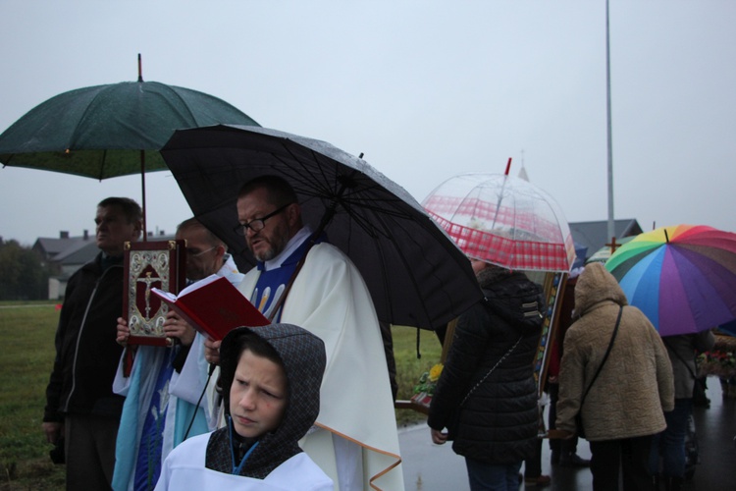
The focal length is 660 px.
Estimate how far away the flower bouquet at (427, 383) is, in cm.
537.9
